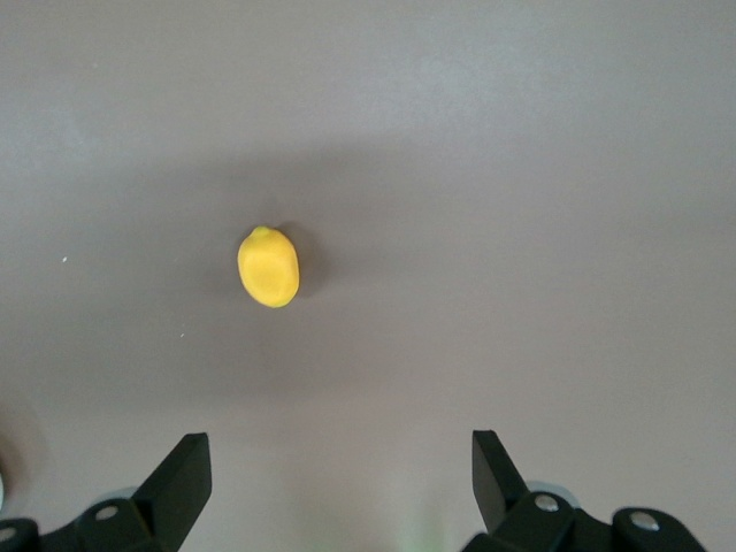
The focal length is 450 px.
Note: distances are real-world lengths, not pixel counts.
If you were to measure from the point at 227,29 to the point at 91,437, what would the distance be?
55.1 cm

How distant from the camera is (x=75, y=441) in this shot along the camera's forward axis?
23.90 inches

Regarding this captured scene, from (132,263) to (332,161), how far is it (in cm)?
26.7

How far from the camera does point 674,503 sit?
2.061 feet

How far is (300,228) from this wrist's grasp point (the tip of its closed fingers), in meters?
0.369

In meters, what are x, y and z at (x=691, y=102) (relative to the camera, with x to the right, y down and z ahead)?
(0.333, -0.182, 0.458)

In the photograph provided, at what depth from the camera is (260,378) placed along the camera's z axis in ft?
1.873

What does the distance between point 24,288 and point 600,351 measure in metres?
0.711

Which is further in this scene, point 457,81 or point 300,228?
point 300,228

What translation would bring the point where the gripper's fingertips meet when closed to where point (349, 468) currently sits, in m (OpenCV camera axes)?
(-0.020, 0.205, 0.452)

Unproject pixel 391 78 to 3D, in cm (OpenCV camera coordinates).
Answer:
(2.1, -20.4, 45.5)

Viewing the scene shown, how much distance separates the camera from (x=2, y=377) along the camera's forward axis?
1.888 ft

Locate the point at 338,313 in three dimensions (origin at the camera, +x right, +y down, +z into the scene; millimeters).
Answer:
(-39, 43, 540)

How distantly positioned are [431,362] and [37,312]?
1.619 feet

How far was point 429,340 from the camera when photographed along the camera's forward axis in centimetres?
55.1

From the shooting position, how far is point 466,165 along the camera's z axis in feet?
1.580

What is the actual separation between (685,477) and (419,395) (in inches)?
15.70

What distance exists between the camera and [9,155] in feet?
1.587

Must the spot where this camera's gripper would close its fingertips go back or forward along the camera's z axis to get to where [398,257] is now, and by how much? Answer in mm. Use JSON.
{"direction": "forward", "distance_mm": 353}

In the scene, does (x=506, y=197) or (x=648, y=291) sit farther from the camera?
(x=648, y=291)

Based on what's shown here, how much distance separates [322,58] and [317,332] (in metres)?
0.308

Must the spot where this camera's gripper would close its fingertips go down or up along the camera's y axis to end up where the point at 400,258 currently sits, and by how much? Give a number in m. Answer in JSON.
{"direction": "up", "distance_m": 0.082}

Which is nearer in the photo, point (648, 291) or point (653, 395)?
point (648, 291)

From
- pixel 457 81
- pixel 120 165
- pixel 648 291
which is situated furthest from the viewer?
pixel 648 291

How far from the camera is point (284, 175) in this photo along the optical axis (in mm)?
488

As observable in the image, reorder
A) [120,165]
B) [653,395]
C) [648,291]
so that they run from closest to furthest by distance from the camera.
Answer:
[120,165] < [648,291] < [653,395]

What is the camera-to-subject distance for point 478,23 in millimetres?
437
